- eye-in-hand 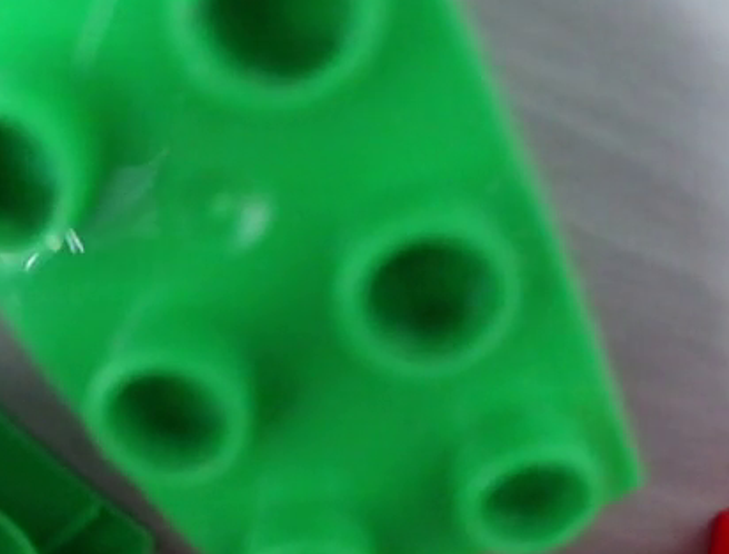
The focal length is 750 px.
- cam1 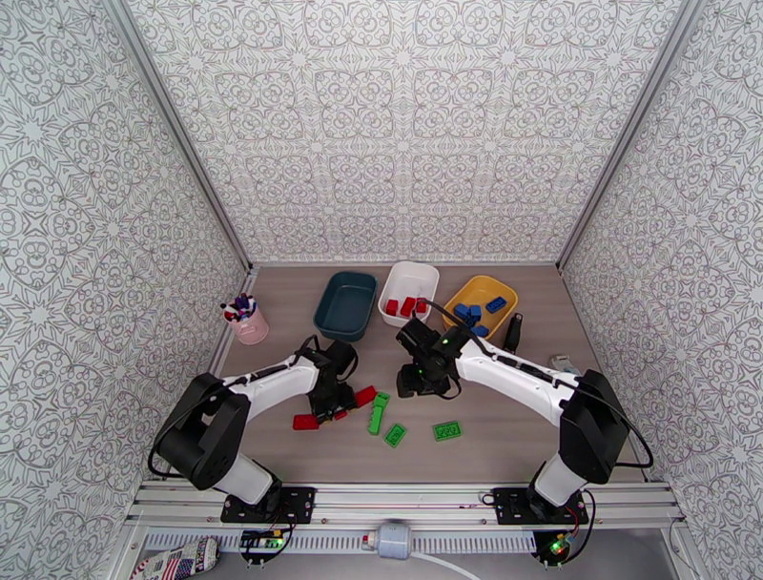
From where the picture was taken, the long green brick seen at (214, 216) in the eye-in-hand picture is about 0.04 metres away.
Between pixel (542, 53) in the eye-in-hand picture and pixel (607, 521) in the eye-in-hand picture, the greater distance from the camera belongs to pixel (607, 521) in the eye-in-hand picture.
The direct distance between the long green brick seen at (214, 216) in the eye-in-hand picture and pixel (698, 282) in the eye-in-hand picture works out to 0.04 metres.
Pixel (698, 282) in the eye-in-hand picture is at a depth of 0.06 metres.
